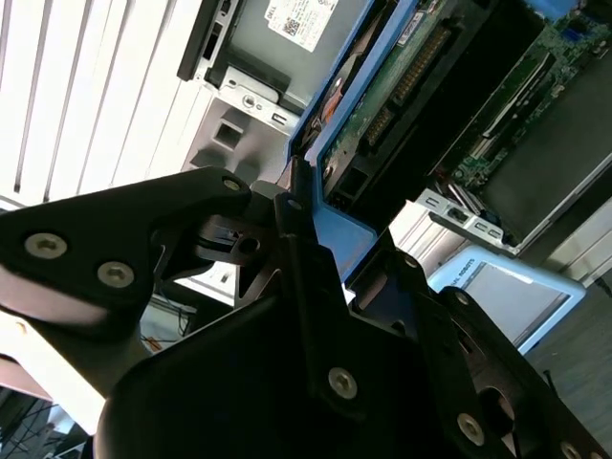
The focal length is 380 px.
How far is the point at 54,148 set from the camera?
495 mm

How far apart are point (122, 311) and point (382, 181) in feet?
0.308

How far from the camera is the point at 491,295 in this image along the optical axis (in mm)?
562

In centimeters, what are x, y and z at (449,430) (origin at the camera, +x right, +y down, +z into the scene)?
(2.6, 3.6, 6.7)

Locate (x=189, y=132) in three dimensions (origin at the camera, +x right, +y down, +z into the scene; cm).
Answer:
(-14.6, -12.0, 47.9)

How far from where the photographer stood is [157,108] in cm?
46.4

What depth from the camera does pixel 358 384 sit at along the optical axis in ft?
0.219

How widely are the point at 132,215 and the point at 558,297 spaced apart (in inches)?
25.36

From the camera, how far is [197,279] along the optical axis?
0.599m

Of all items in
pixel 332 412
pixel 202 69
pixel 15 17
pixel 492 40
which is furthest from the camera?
pixel 15 17

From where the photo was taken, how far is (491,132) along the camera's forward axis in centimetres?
38.3

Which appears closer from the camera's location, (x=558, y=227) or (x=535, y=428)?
(x=535, y=428)

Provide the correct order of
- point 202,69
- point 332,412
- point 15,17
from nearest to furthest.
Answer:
1. point 332,412
2. point 202,69
3. point 15,17

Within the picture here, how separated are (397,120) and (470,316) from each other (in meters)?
0.065

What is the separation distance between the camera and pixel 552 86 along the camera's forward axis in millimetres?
420

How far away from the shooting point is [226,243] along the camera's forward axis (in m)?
0.107

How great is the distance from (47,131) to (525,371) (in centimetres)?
57.1

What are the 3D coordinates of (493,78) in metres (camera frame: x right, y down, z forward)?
(0.056, -0.044, 0.112)

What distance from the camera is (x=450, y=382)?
7.8 cm

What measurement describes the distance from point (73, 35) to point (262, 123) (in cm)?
23.3

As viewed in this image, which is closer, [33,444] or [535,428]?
[535,428]

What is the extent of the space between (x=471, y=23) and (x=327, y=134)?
69 mm

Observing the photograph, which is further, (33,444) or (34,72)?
(33,444)
